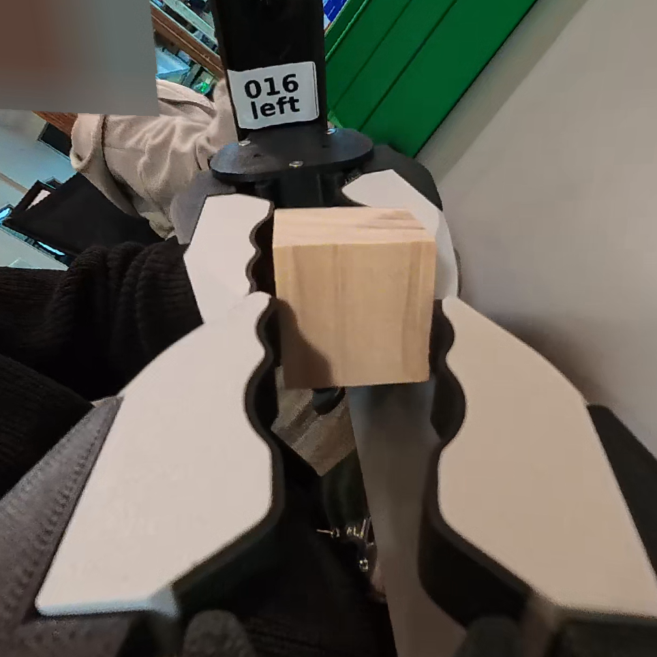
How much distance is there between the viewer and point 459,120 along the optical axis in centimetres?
40.7

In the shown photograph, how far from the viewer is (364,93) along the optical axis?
41.4cm

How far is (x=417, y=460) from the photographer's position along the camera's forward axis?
22.7 cm

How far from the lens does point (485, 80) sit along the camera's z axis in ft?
1.335

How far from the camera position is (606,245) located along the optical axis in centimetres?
20.0

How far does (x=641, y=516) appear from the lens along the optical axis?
2.84 inches

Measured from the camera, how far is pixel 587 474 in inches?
3.09

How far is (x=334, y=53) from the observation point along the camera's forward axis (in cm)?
39.6

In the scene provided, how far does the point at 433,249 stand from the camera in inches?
5.06
